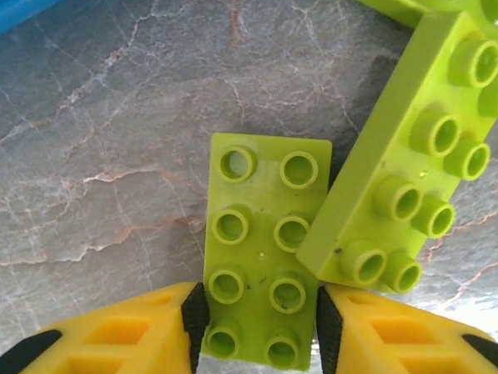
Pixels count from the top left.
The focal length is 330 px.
Question: To tow the green lego at pixel (451, 86) toward the nearer side edge of the picture, do you pull it right?
Answer: Yes

Question: Gripper's leading side when heading for the olive-green lego at pixel (494, 0), camera view: right or left?
Answer: Right

Question: Does hugging the left side of the frame give more or less clearance from the green lego at pixel (451, 86) than hugging the right side?
Answer: More

